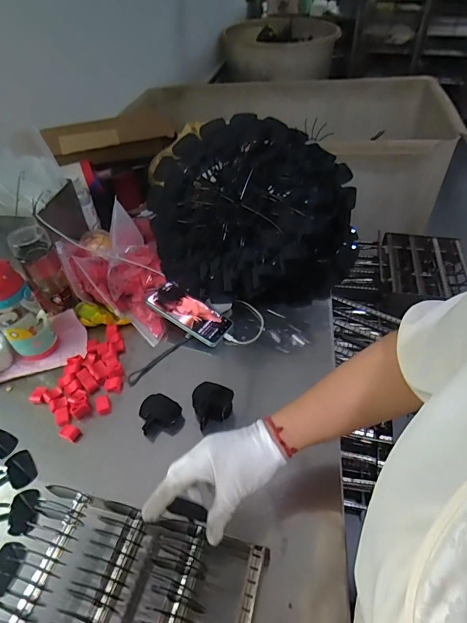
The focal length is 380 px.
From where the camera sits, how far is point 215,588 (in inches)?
19.99

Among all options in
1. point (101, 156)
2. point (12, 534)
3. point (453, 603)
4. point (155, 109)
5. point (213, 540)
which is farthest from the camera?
point (155, 109)

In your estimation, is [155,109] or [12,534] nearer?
[12,534]

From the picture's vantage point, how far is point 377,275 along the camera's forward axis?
4.202 feet

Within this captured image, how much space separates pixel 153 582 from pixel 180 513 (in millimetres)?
154

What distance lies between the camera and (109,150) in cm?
97.3

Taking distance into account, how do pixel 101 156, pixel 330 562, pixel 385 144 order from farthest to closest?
pixel 385 144 > pixel 101 156 > pixel 330 562

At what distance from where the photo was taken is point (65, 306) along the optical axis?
0.753 m

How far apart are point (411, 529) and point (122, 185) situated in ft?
3.342

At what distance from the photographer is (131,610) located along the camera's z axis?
48.8cm

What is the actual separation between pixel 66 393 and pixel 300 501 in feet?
1.402

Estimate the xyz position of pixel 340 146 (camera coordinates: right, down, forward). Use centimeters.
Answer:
(34.3, -52.9, 123.1)

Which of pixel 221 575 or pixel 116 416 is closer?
pixel 221 575

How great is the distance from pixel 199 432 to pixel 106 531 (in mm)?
180

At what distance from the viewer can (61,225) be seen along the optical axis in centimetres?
85.2

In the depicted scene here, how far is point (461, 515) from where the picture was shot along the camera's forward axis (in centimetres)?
21.5

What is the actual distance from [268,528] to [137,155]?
0.908 m

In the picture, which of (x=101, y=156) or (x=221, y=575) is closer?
(x=221, y=575)

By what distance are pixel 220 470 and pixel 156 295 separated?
408 mm

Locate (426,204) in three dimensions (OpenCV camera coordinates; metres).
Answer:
(0.786, -0.437, 1.569)

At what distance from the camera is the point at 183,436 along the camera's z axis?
0.597 meters

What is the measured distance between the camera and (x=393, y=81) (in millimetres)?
1587

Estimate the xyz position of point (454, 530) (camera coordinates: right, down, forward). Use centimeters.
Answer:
(12.2, 12.1, 21.3)
